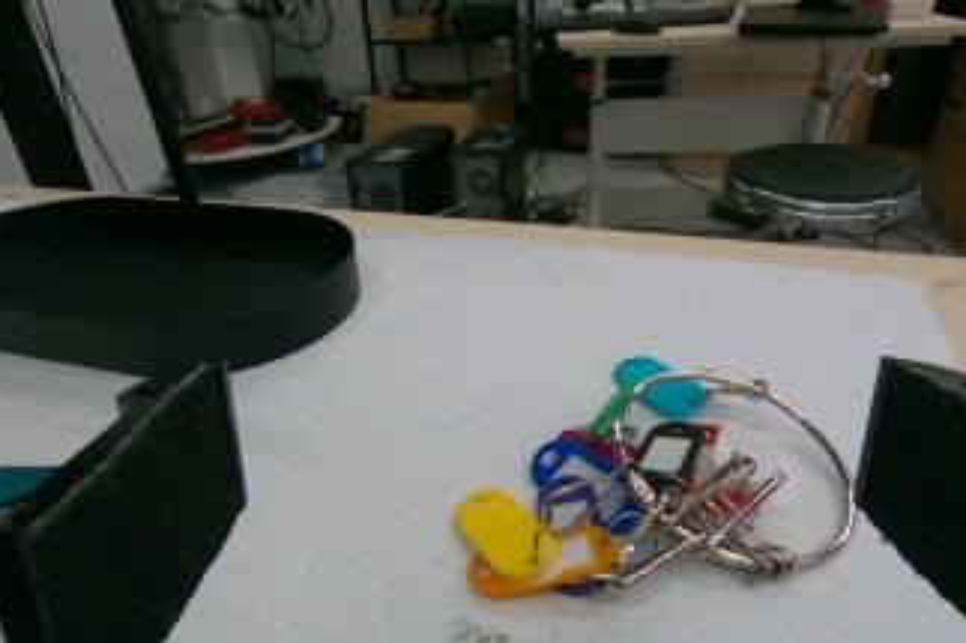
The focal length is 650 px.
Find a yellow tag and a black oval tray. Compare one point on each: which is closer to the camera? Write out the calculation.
Yellow tag: pixel (497, 527), depth ~ 21.9 cm
Black oval tray: pixel (133, 285), depth ~ 40.9 cm
Compare the depths: 21.9 < 40.9
Closer: yellow tag
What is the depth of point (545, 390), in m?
0.297
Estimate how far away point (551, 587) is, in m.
0.205
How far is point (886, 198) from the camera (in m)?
0.975
